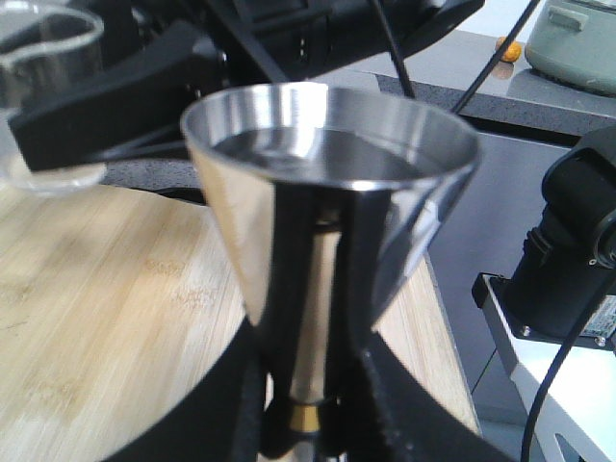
1. For the log: distance between the point at (260, 346) and the point at (8, 300)? (Unit: millimetres) Answer in JSON.
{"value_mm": 180}
2. Is the gap between the camera and the point at (189, 318) smaller than 100 mm? Answer in JSON.
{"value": false}
3. Does the point at (260, 346) or the point at (85, 231) sit farther from the camera? Answer in JSON.
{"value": "point at (85, 231)"}
